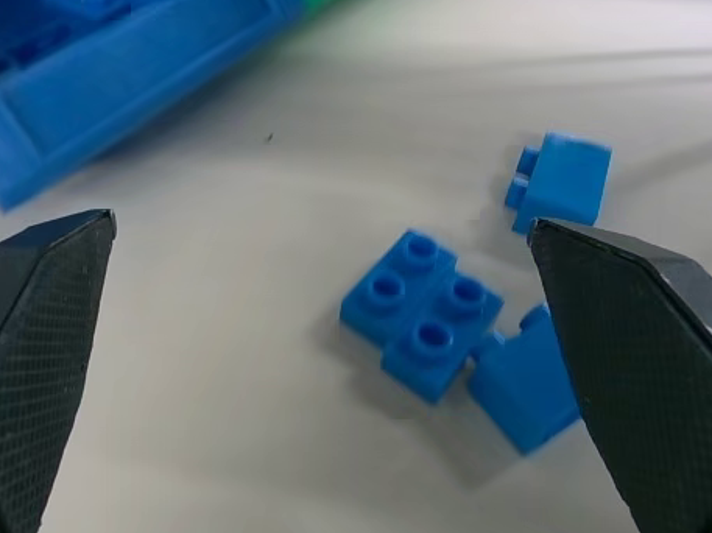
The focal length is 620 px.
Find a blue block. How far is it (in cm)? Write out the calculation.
Location: (558, 183)
Endpoints: (515, 177), (601, 199)
Size in the image = √((601 - 515)² + (199 - 177)²) = 89 px
Actual size ≈ 2.5 cm
Distance from the camera = focal length × actual size / size in the image = 620 × 2.5 / 89 = 17.4 cm
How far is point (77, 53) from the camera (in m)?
0.173
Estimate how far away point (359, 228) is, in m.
0.181
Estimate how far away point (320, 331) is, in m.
0.157
